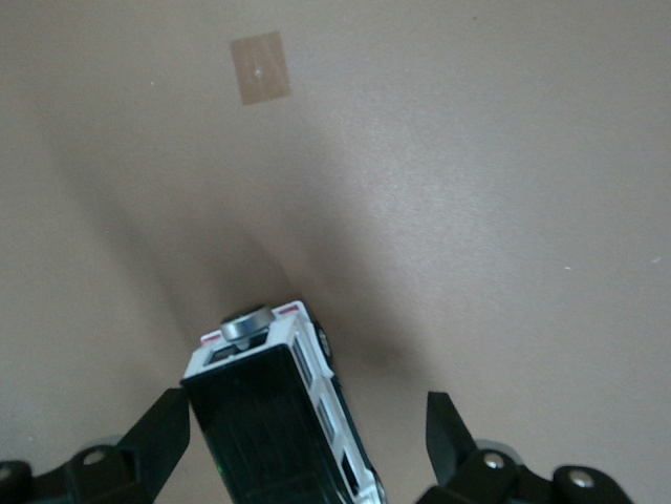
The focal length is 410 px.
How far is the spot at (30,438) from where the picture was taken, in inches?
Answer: 8.0 inches.
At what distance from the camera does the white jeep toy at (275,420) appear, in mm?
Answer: 139 millimetres.
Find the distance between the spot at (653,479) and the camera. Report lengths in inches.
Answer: 7.8 inches.
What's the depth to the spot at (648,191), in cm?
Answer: 18.7 centimetres.
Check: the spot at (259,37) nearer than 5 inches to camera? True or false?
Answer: False.
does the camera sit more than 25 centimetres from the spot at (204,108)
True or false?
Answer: False.
